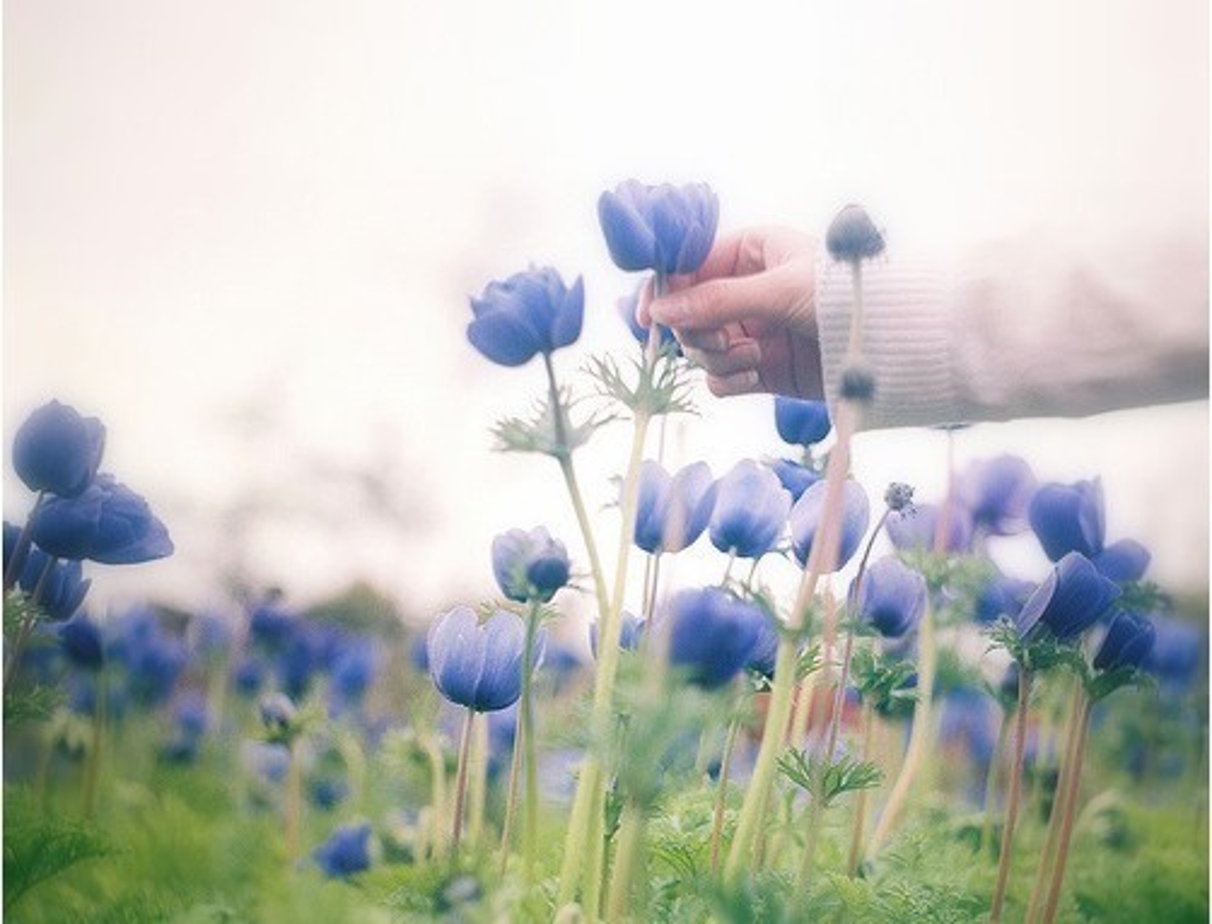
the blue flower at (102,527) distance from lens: 108.2 cm
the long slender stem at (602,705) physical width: 0.6 cm
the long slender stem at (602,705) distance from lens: 94.9 cm
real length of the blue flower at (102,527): 6.9 cm
